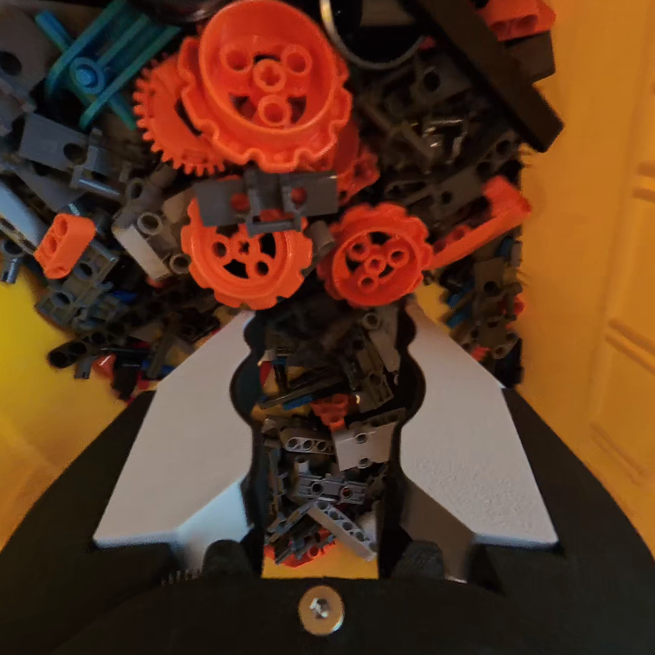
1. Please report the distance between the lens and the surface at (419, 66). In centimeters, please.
10.7 cm
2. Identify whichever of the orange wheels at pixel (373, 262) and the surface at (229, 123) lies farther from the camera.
The orange wheels at pixel (373, 262)
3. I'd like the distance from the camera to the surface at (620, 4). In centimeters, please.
9.0 cm
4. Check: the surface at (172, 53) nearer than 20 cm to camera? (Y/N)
Y
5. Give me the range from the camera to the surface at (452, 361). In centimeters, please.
10.1 cm
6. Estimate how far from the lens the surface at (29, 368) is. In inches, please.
5.3 in
